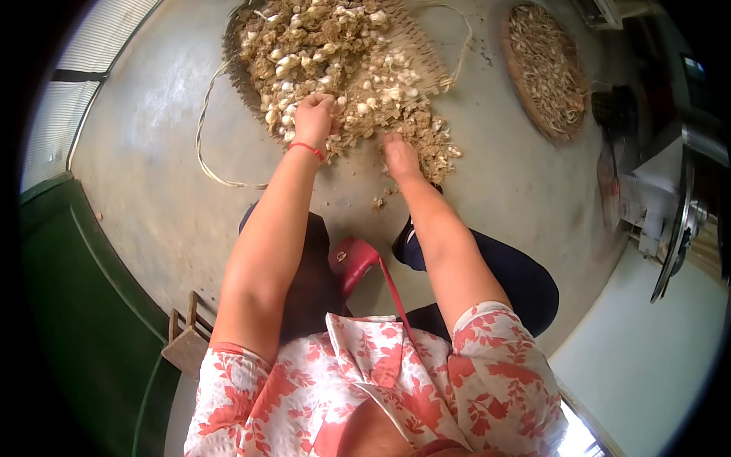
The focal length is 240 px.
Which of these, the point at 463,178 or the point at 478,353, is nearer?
the point at 478,353

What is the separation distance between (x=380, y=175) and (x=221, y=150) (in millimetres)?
411

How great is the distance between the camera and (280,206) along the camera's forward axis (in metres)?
0.264

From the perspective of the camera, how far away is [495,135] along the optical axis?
2.062 ft

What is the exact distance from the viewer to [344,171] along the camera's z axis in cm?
56.0

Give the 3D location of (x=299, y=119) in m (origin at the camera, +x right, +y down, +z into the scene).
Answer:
(-0.116, -0.160, 0.310)

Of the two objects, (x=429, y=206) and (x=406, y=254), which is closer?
(x=429, y=206)

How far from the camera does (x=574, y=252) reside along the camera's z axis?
3.068 feet

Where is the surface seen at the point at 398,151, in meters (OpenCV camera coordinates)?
(0.045, -0.157, 0.478)

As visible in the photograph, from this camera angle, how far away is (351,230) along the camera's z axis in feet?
2.035

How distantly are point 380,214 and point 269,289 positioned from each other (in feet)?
1.366

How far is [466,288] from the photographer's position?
250 millimetres

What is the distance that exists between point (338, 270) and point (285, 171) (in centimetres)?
22.8

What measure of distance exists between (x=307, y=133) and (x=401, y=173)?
0.239 m

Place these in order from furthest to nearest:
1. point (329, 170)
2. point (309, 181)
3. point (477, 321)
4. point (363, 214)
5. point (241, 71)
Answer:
point (363, 214) > point (329, 170) > point (241, 71) > point (309, 181) > point (477, 321)

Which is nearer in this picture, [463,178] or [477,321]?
[477,321]

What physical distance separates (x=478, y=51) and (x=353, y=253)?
0.675 metres

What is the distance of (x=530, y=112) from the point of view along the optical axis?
551 millimetres

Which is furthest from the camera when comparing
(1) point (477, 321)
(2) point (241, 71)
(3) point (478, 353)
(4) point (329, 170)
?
(4) point (329, 170)

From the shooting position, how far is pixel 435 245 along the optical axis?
31.9 centimetres

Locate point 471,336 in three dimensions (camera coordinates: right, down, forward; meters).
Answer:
(0.096, 0.112, 0.206)

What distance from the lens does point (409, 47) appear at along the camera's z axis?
0.431 metres

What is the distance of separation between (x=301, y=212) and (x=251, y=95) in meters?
0.305
